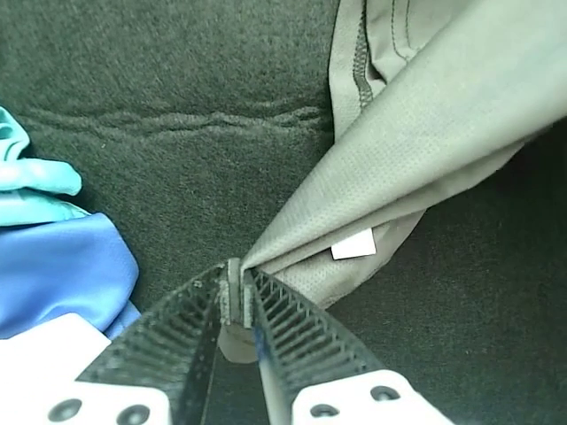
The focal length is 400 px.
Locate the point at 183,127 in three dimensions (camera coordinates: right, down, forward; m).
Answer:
(-0.043, -0.037, 0.191)

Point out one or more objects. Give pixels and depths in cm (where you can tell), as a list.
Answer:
- small white label [354, 244]: 15.3 cm
- grey shirt [416, 150]

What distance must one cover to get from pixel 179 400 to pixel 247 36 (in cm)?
15.4

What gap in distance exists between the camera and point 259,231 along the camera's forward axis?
0.654 ft

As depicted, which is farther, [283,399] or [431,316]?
[431,316]

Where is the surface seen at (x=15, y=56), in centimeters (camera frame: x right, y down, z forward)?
(-12.1, -7.1, 18.8)

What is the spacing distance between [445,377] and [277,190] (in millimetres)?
131

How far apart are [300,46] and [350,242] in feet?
0.298

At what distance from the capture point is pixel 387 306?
0.673 ft

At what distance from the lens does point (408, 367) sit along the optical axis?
211 millimetres

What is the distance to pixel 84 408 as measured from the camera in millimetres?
70

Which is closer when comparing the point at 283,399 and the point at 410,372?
the point at 283,399

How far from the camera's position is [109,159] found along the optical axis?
0.642 ft

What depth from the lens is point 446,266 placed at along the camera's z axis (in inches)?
7.84

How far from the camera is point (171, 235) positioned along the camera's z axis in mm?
202

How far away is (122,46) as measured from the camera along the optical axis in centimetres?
18.5

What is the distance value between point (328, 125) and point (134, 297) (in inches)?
5.20

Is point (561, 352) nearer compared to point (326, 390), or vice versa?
point (326, 390)
